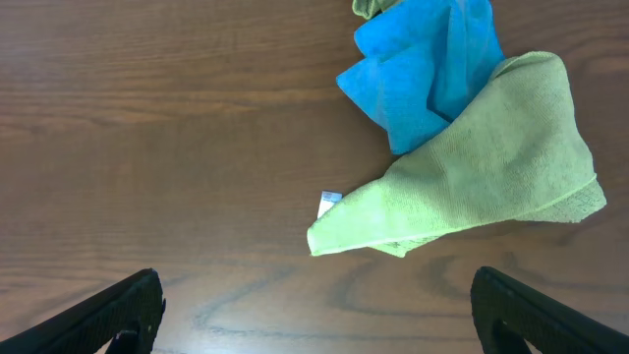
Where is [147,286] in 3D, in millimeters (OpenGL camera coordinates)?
(-46, -31, -88)

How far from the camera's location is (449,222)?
0.285 metres

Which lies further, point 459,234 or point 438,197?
point 459,234

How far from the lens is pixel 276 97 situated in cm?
37.2

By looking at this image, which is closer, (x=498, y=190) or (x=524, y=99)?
(x=498, y=190)

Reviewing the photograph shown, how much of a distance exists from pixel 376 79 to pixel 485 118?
10.5 centimetres

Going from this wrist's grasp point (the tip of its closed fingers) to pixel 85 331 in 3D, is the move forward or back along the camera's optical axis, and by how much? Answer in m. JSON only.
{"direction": "back", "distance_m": 0.030}

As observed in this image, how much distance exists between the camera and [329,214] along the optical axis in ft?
1.053

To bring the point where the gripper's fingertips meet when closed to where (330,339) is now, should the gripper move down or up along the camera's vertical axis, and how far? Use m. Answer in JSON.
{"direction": "down", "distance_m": 0.124}

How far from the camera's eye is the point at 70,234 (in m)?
0.352

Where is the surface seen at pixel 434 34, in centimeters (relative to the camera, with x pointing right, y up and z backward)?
(12.1, 13.8, -31.1)

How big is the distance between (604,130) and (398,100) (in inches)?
9.24

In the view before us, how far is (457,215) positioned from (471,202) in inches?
0.66

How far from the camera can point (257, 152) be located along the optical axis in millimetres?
357

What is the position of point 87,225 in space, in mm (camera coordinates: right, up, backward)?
(-250, -56, -353)

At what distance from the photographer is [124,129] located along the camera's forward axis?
0.379 m

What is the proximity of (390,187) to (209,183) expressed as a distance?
7.67 inches

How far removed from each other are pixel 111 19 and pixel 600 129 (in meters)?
0.601

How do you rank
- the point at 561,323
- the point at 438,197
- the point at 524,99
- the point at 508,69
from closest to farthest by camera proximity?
the point at 561,323, the point at 438,197, the point at 524,99, the point at 508,69

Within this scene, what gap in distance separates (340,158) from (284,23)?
0.191 meters

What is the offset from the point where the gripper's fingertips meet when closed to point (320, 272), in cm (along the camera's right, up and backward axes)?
(1.0, -6.3, -22.7)

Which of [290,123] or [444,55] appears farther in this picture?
[290,123]

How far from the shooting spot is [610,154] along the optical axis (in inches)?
12.84

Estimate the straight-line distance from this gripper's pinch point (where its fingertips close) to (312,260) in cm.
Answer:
23.6

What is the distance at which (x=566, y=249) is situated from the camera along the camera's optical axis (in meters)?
0.308

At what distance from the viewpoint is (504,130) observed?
29.3 centimetres

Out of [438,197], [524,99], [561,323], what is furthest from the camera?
[524,99]
